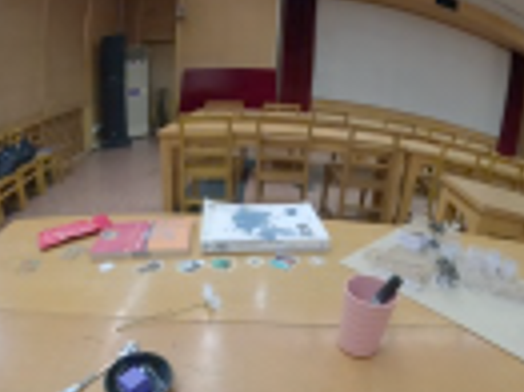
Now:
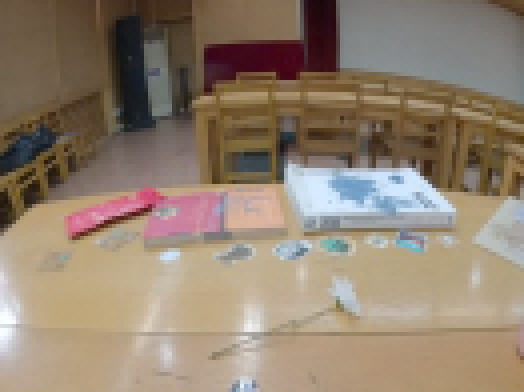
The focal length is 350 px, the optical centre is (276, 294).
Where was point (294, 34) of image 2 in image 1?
[269, 61]
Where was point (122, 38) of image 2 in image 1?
[105, 56]
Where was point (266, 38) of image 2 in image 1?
[242, 64]
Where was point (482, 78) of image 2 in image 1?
[452, 109]
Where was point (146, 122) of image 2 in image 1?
[121, 141]
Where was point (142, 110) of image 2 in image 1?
[118, 129]
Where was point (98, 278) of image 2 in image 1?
[56, 279]
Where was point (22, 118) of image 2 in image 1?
[6, 129]
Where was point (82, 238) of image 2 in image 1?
[49, 250]
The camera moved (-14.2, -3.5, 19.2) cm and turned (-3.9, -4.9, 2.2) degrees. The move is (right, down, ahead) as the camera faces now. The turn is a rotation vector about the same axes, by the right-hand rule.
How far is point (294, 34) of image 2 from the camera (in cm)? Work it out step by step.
Match in image 1: (269, 61)
Lens distortion: too large to triangulate
Depth ~ 432.3 cm
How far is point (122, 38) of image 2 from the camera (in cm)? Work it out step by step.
Match in image 1: (105, 56)
Lens distortion: too large to triangulate
Depth ~ 417.2 cm
